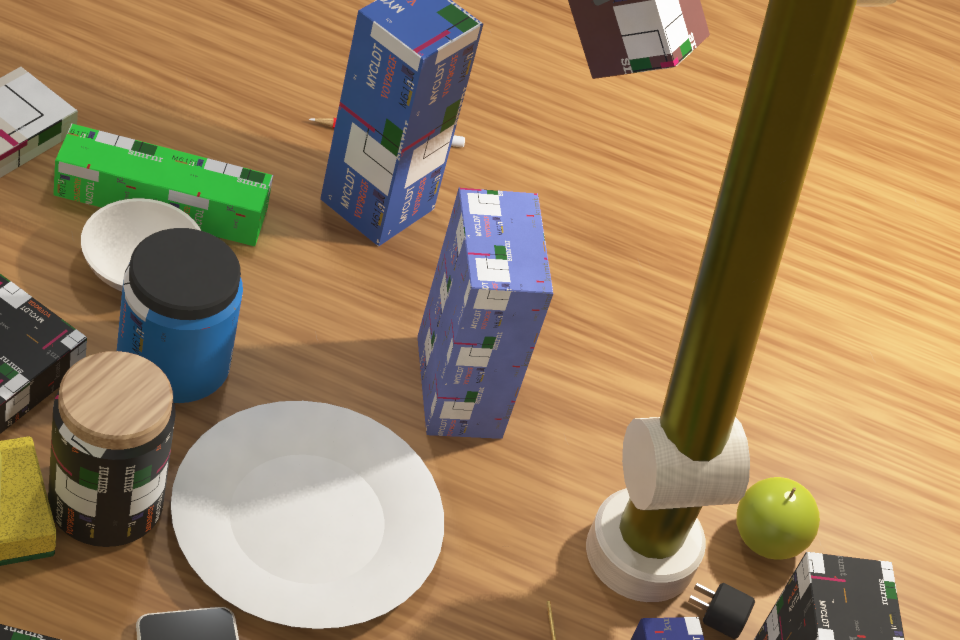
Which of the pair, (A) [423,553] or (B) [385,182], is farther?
(B) [385,182]

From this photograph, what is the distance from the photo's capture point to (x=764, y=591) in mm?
1432

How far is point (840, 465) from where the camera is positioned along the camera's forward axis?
152.9cm

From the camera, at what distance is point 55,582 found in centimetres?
131.3

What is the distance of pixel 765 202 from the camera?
1.182 m

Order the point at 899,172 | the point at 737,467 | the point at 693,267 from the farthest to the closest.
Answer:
the point at 899,172 → the point at 693,267 → the point at 737,467

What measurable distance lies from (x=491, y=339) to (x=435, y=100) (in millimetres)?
221

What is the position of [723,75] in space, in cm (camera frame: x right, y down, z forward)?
(23.5, -23.6, 182.2)

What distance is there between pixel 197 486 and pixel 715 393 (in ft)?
1.264

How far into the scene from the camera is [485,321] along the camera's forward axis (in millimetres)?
1364

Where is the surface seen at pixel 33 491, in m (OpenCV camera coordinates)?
(-0.313, 0.120, 1.321)

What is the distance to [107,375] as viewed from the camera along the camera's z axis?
127.4 cm

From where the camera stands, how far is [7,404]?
4.479 feet

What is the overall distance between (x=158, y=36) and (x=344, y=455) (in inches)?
19.08

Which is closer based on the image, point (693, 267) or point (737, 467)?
point (737, 467)

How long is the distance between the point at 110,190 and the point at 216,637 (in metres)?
0.414

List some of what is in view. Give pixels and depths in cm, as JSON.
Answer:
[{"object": "plug", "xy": [725, 609], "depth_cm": 138.3}]

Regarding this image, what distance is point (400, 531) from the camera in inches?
54.68
